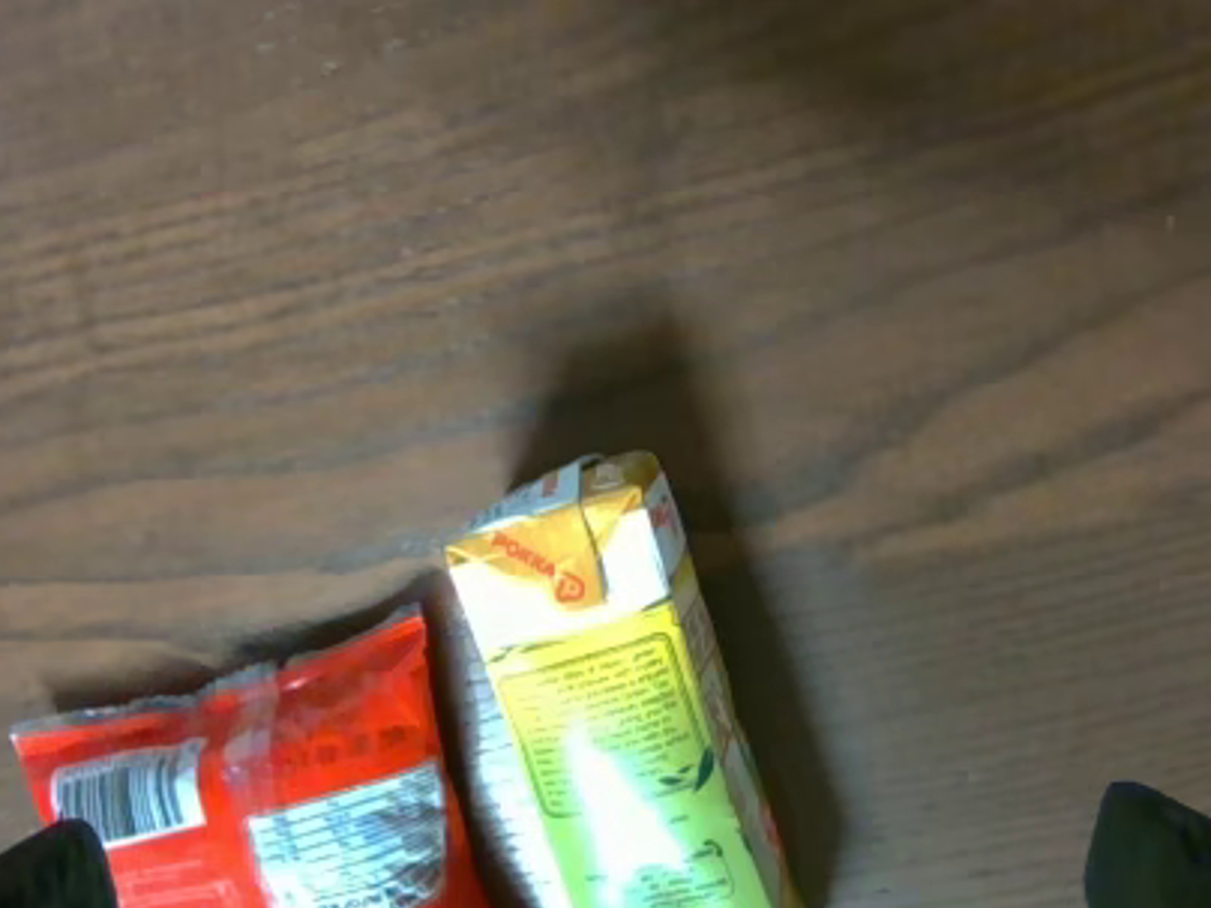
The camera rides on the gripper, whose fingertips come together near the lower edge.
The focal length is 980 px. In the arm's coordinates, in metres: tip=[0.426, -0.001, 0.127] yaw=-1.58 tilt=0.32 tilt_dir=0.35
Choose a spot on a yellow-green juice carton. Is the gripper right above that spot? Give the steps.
Yellow-green juice carton: at (574, 579)
Spot straight below the gripper: (630, 675)
Gap right in the picture ≈ -0.010 m
Gap up in the picture ≈ 0.017 m
Picture right, in the arm's axes = (cos(yaw), sin(yaw)) = (cos(-1.58), sin(-1.58)) = (-0.009, -1.000)
Picture up, in the arm's axes = (-sin(yaw), cos(yaw)) = (1.000, -0.009)
Move = gap right × picture right + gap up × picture up = -0.010 × (-0.009, -1.000) + 0.017 × (1.000, -0.009) = (0.017, 0.010) m
Goal = tip + move = (0.426, -0.001) + (0.017, 0.010) = (0.443, 0.009) m
Distance to move = √(0.017² + 0.010²) = 0.01972 m
Lined up (within 0.02 m)? 0.01972 < 0.02, so yes
